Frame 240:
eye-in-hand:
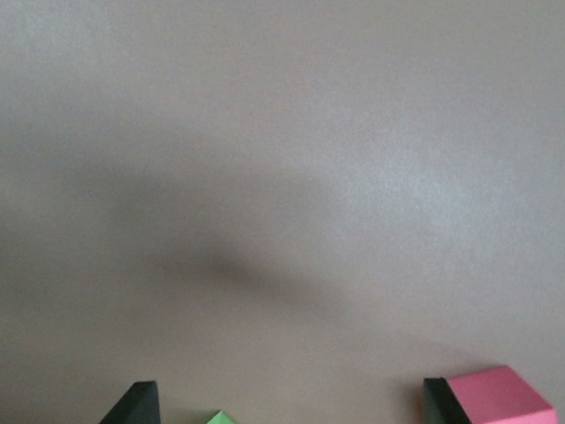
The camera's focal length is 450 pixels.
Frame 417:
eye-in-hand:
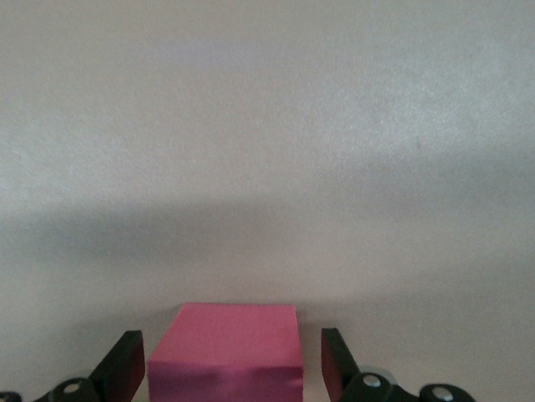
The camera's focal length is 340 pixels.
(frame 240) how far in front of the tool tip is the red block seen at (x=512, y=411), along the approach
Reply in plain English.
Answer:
Roughly 8.5 centimetres ahead of the tips.
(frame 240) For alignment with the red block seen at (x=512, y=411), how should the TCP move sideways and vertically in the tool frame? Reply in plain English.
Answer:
Go 12.1 centimetres right and 6.0 centimetres down.
